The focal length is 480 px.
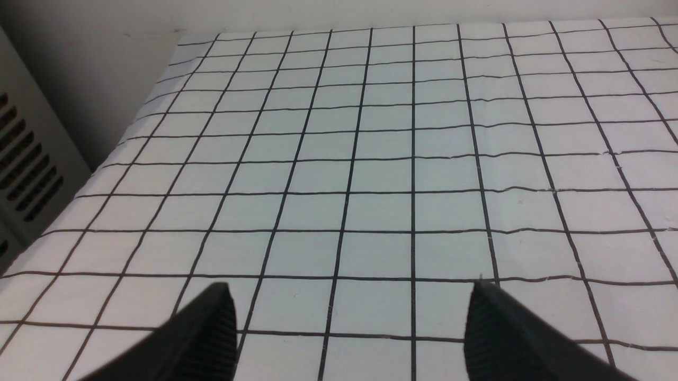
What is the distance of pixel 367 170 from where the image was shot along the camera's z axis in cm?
38.0

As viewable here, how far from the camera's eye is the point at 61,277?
0.331 m

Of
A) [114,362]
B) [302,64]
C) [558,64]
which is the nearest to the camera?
[114,362]

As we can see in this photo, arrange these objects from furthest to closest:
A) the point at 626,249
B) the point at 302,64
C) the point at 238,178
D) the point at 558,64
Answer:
the point at 302,64, the point at 558,64, the point at 238,178, the point at 626,249

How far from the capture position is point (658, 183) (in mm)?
333

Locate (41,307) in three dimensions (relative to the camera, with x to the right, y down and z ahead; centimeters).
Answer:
(-19.5, 7.2, 31.3)

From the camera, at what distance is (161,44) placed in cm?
64.4

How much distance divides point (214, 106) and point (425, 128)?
0.213m

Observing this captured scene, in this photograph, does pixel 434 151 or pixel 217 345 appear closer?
pixel 217 345

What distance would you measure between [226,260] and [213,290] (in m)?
0.223

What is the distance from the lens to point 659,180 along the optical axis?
1.101 feet

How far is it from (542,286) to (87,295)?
28.8 centimetres

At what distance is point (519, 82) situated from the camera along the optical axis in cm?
44.8

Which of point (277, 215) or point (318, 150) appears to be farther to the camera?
point (318, 150)

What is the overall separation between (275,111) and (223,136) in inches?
2.20

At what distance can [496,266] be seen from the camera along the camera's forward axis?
0.297 m

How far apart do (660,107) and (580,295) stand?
217mm

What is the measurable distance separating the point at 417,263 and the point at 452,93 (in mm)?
206

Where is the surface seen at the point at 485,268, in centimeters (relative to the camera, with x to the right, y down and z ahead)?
(8.9, 4.5, 29.7)

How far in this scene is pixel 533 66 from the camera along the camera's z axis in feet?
1.521

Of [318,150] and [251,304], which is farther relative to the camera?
[318,150]

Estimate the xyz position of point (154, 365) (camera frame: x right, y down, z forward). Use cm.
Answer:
(-3.1, 2.8, 7.9)

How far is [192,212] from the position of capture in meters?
0.366
